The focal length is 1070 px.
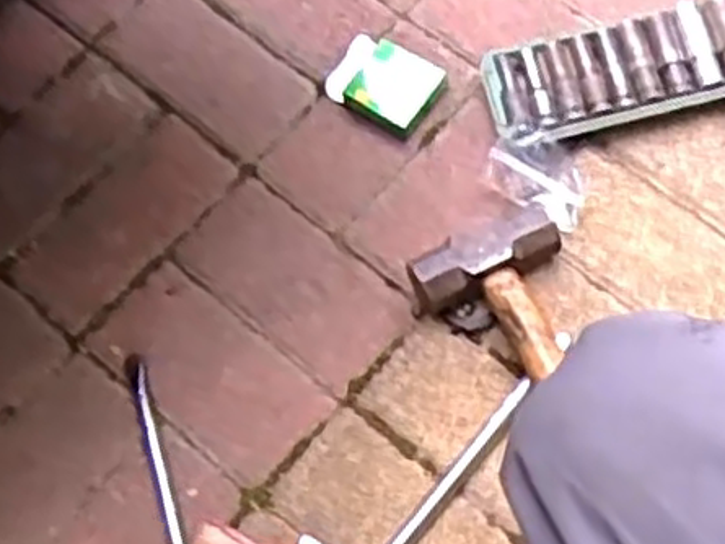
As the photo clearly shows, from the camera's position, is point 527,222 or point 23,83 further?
point 23,83

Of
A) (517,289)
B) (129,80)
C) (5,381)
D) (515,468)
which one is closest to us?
(515,468)

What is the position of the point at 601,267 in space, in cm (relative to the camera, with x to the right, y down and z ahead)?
(19.3, -0.3, 85.3)

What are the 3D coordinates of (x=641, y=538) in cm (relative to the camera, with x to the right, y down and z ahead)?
(13.1, 12.6, 49.1)

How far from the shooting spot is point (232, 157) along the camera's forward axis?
94.3 cm

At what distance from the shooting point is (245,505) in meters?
0.819

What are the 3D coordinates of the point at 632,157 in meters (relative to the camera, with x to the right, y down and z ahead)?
(0.227, -0.097, 0.887)

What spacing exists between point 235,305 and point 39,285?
16.6cm

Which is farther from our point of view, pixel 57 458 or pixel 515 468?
pixel 57 458

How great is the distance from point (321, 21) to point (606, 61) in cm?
25.7

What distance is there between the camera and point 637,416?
502 millimetres

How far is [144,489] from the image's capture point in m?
0.837

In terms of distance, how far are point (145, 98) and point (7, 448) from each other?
12.65 inches

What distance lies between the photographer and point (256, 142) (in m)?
0.946

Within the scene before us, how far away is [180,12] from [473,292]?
1.292 ft

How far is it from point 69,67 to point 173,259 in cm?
22.1

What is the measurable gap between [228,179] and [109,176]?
10.3cm

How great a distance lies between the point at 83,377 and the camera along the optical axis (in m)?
0.880

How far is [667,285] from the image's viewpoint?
0.842 metres

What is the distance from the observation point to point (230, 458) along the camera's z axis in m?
0.835

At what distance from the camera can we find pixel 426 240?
0.880 metres

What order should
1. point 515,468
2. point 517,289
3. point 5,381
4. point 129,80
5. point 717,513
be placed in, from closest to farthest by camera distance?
1. point 717,513
2. point 515,468
3. point 517,289
4. point 5,381
5. point 129,80

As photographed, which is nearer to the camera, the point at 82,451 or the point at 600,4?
the point at 82,451
